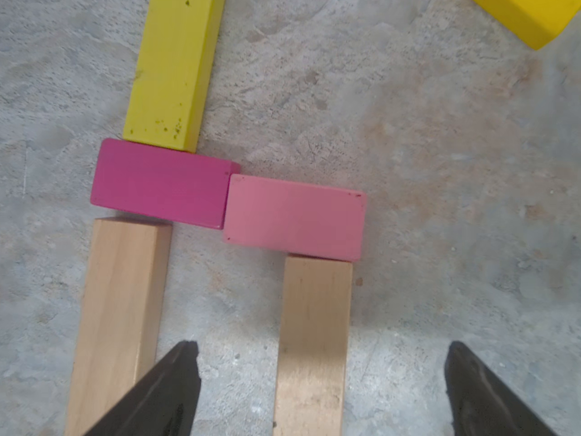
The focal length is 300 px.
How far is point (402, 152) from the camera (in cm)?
14.8
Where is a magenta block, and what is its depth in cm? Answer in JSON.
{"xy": [160, 183], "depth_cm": 13.8}
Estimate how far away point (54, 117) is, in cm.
15.6
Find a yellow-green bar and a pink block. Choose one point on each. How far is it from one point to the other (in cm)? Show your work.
Yellow-green bar: pixel (178, 42), depth ~ 14.1 cm
Pink block: pixel (294, 217), depth ~ 13.5 cm
Offset in the image plane ~ 9.2 cm
Depth offset = 14.1 - 13.5 = 0.6 cm
Distance = sqrt(offset in the image plane**2 + depth offset**2) = sqrt(9.2**2 + 0.6**2) = 9.2 cm
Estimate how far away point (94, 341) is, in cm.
13.7
